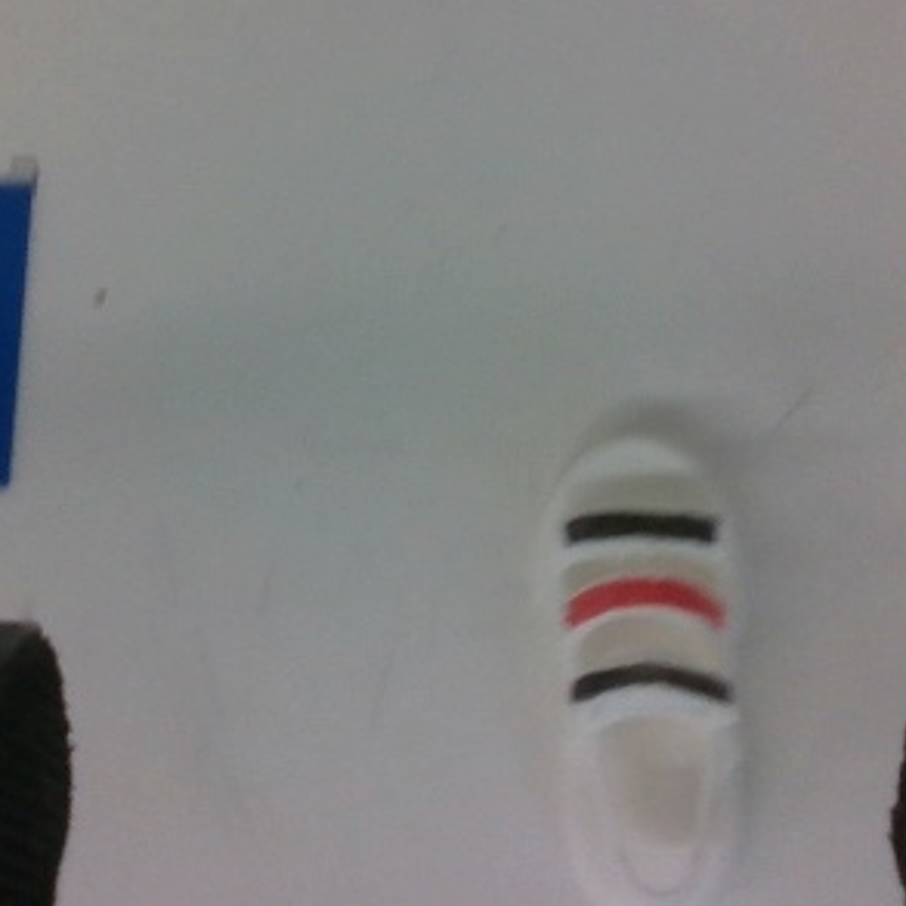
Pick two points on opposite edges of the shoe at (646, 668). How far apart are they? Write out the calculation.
Actual size ≈ 4.5 cm
Endpoints: (564, 672), (734, 665)
Size in the image = √((734 − 564)² + (672 − 665)²) = 170 px
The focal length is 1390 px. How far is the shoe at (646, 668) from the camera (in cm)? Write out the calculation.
Depth = focal length × actual size / size in the image = 1390 × 4.5 / 170 = 36.8 cm
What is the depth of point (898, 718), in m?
0.38
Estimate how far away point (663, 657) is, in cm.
37.0
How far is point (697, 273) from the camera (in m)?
0.43
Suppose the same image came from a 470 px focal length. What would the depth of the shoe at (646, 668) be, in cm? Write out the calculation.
Depth = focal length × actual size / size in the image = 470 × 4.5 / 170 = 12.4 cm
